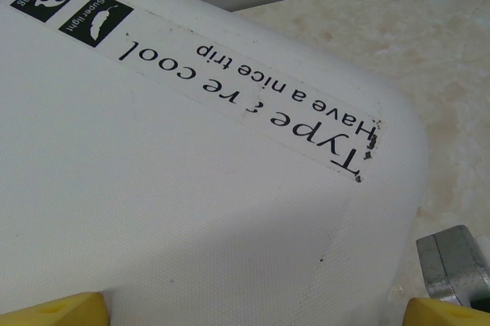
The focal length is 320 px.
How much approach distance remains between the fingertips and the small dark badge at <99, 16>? 3.6 in
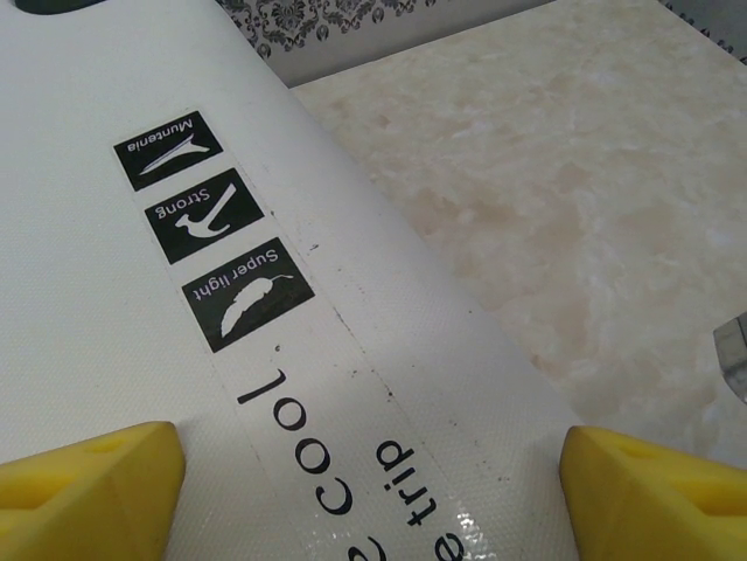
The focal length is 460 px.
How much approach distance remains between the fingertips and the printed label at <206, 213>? 1.8 in
